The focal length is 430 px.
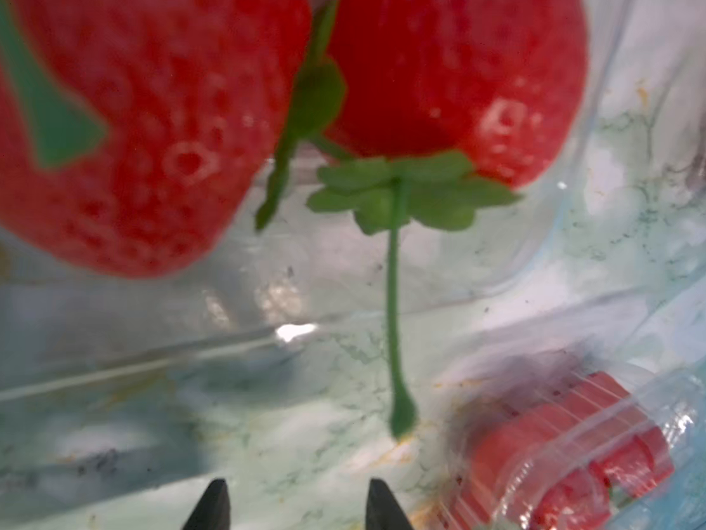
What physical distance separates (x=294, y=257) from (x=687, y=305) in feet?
0.715

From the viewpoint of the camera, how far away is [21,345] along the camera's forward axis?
67 millimetres

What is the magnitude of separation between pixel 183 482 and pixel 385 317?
65 millimetres

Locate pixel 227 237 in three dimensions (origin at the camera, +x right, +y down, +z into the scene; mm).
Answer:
(-25, -5, 82)

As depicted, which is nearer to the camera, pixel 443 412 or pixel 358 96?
pixel 358 96

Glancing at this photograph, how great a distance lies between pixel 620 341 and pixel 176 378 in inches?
7.53

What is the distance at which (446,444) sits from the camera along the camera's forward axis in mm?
162

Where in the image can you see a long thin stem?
(394, 314)

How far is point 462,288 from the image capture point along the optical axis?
0.132m

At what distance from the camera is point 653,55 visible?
13.6cm

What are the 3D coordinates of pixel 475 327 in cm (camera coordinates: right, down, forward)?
(3.7, 1.8, 14.3)

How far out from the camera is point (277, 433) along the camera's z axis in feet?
0.365

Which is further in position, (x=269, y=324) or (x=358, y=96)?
(x=269, y=324)

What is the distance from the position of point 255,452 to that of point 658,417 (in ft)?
0.454

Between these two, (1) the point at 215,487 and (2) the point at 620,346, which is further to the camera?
(2) the point at 620,346

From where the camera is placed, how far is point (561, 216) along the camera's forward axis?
0.144 meters

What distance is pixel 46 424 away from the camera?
0.075 m

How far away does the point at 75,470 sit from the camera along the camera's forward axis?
8.3 centimetres
